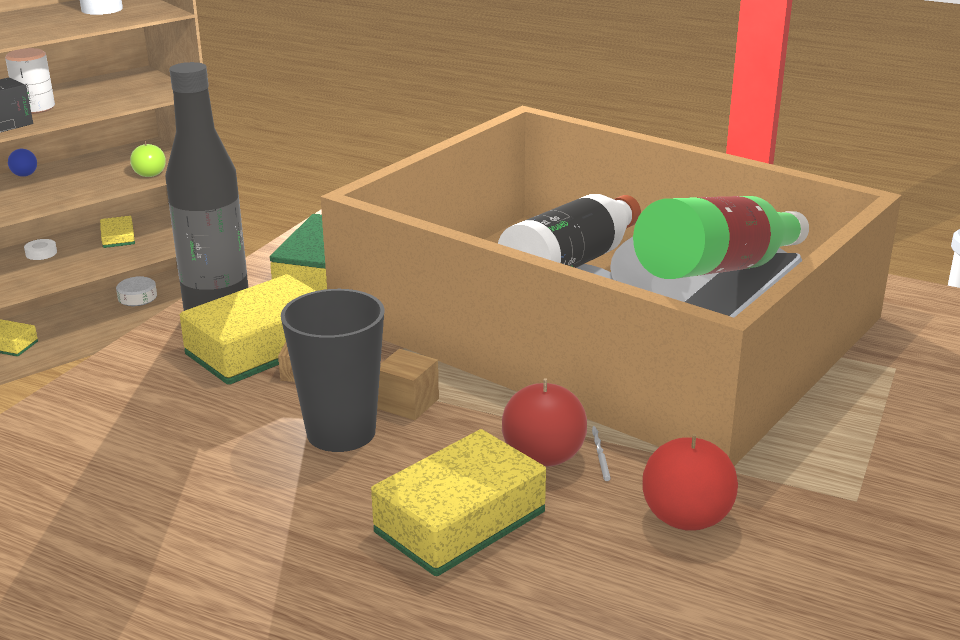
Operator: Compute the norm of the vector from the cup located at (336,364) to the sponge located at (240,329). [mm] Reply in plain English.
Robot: I'd say 164 millimetres.
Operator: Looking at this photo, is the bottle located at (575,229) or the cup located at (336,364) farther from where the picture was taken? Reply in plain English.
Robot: Probably the bottle.
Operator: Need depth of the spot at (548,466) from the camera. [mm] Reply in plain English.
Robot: 900 millimetres from the camera.
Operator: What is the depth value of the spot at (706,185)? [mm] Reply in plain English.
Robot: Roughly 1153 millimetres.
